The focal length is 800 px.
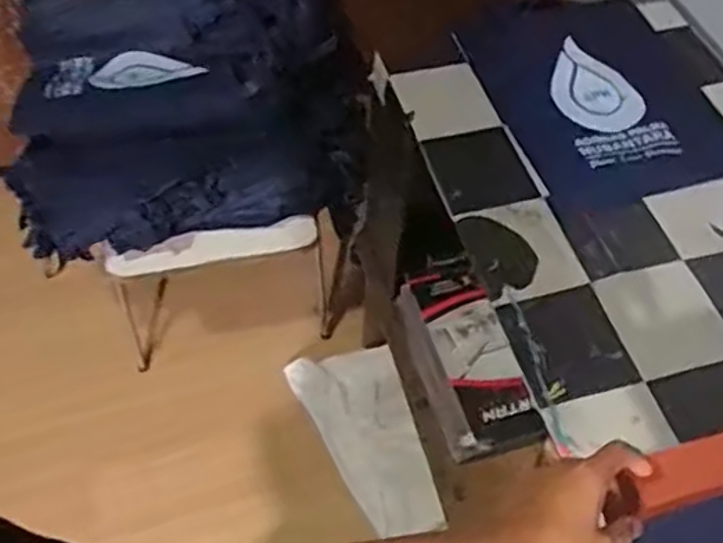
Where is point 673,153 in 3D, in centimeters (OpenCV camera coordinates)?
(43.2, -16.4, 109.5)

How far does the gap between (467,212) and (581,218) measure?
15.8 cm

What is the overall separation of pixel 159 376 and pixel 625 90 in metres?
1.185

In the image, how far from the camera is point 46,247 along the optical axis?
1.438m

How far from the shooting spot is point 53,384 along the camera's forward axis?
72.84 inches

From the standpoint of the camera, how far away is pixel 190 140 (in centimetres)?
139.0

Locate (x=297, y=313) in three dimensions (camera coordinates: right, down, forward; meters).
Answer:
(-0.148, 0.097, 1.837)

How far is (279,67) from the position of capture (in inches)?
54.74

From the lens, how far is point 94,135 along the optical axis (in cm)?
131.5

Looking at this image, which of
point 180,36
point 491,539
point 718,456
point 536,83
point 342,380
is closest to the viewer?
point 491,539

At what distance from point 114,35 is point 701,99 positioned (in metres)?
0.996

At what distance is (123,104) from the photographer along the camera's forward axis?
4.445 ft

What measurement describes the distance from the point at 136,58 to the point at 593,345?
0.943m

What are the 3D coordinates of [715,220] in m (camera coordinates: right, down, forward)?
(0.452, -0.065, 1.011)

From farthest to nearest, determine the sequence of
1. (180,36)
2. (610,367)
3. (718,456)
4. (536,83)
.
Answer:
(180,36)
(536,83)
(610,367)
(718,456)

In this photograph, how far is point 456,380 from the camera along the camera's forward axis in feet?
4.318

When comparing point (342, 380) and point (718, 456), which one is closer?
point (718, 456)

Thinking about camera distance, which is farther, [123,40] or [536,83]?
[123,40]

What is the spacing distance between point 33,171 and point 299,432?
2.603 feet

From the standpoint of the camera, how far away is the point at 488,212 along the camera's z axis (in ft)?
3.350

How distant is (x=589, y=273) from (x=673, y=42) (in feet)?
1.714

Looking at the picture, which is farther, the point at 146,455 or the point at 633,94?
the point at 146,455

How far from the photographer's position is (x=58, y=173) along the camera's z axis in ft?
4.380
